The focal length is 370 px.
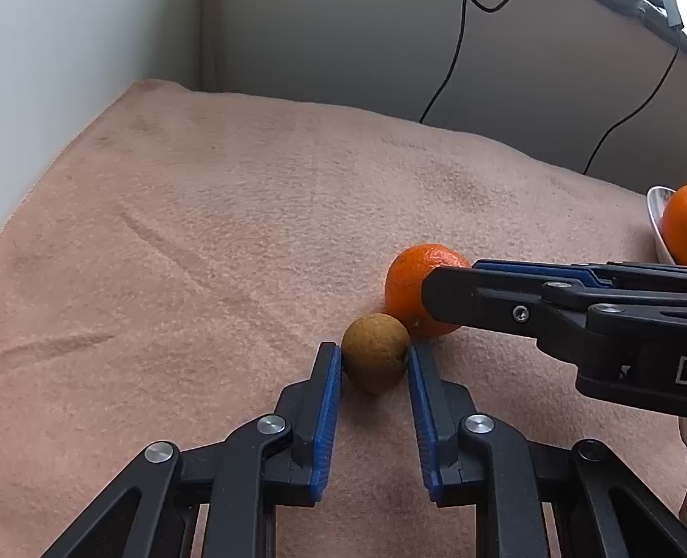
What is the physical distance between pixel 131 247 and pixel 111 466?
0.095 meters

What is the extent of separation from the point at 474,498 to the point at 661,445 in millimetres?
154

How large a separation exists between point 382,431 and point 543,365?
3.27 inches

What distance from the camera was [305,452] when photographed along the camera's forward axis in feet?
0.247

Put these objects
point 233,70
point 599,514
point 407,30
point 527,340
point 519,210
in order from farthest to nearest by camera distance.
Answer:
point 233,70 → point 407,30 → point 519,210 → point 527,340 → point 599,514

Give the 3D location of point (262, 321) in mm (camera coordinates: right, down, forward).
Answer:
(-32, 17, 143)

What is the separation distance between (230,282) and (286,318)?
28mm

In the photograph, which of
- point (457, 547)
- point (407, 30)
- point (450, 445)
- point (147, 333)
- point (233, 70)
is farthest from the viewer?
point (233, 70)

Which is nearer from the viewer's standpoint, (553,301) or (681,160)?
(553,301)

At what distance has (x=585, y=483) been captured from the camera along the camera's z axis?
5.5 centimetres

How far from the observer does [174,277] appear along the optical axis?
147 mm

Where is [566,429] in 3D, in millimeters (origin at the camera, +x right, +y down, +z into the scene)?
(95, 68, 132)

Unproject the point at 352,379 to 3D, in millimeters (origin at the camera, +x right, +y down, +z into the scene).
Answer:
(3, 35, 127)

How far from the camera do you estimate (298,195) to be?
18.9cm

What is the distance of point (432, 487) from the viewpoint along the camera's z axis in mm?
67

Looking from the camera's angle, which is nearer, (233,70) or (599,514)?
(599,514)

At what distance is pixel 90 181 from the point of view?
0.545 ft

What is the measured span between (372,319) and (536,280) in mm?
55

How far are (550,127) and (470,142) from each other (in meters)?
0.221

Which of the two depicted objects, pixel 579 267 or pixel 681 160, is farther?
pixel 681 160

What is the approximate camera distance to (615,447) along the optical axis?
0.127 m

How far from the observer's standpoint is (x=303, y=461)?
7.4cm

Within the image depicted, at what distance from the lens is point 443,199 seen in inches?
8.19
